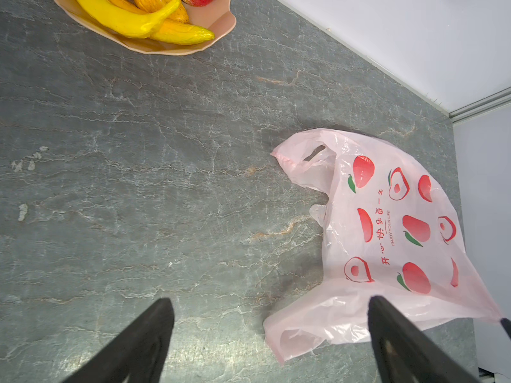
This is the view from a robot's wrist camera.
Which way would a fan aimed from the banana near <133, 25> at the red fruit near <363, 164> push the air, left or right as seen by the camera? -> right
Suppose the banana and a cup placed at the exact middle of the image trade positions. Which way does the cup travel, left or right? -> left
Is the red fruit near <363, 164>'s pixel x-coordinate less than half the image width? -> no
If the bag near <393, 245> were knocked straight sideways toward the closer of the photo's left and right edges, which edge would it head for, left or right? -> right
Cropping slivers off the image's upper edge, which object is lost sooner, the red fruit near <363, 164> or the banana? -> the banana
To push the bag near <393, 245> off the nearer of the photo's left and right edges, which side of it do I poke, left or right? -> left
